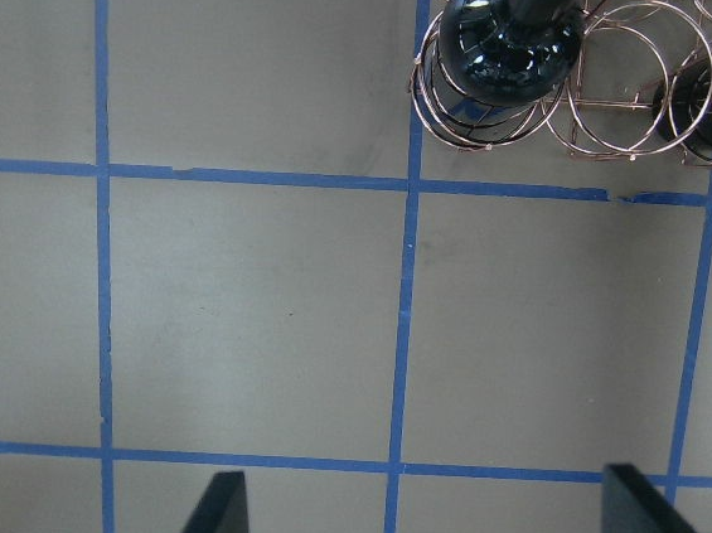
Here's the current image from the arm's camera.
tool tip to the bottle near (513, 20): 0.19 m
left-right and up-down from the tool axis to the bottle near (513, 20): right 0.05 m, then up 0.16 m
